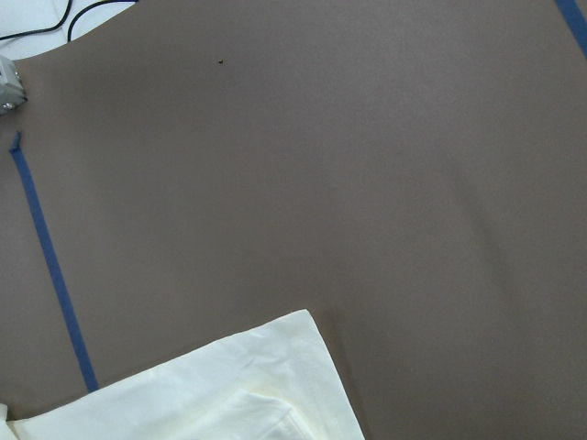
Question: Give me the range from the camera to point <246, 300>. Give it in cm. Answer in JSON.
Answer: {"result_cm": 29.6}

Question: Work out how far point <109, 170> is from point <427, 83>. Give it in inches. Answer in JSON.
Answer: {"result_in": 9.5}

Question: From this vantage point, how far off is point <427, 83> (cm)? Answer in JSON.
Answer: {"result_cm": 27.7}

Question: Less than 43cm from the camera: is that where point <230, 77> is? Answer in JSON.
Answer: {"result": true}

